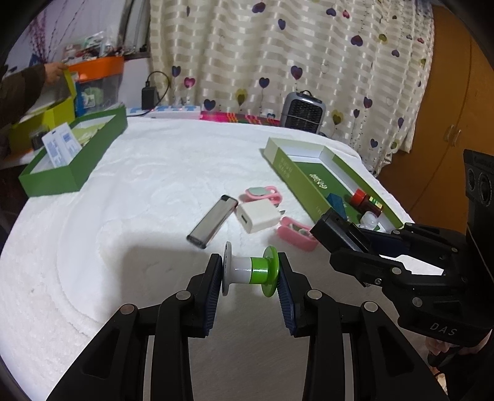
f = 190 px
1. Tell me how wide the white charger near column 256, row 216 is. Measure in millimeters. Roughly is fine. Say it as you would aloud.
forty-four millimetres
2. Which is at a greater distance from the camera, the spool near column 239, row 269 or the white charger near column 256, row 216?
the white charger
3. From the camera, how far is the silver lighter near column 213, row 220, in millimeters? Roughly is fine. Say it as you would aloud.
one hundred ninety-seven millimetres
